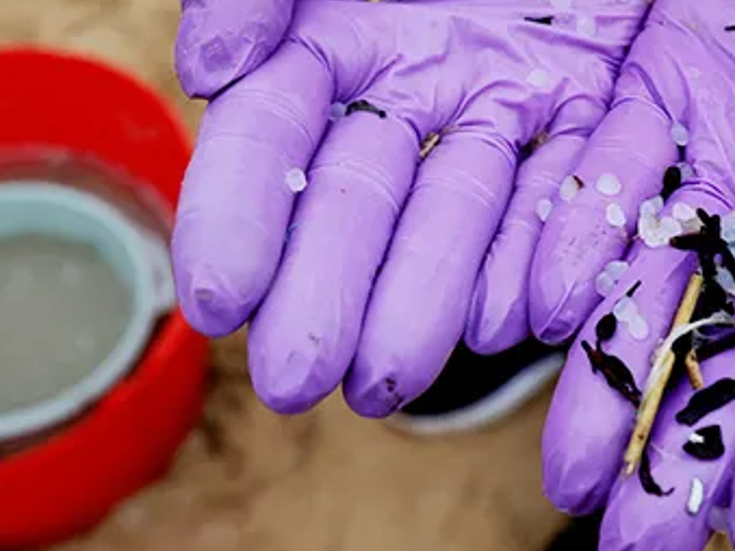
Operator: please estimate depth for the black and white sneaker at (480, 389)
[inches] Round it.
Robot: Depth: 39 inches.
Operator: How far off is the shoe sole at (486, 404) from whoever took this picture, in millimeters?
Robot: It's roughly 988 millimeters from the lens.
